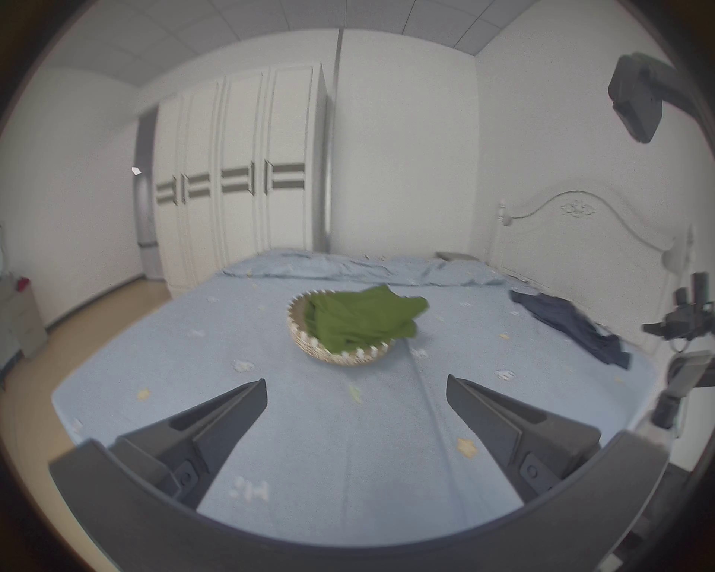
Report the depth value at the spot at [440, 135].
The spot at [440, 135] sits about 1554 mm away.
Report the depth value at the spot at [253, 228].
The spot at [253, 228] sits about 1349 mm away.
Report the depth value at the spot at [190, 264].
The spot at [190, 264] sits about 1422 mm away.
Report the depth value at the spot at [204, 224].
The spot at [204, 224] sits about 1307 mm away.
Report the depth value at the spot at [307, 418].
The spot at [307, 418] sits about 276 mm away.
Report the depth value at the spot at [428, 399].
The spot at [428, 399] sits about 319 mm away.
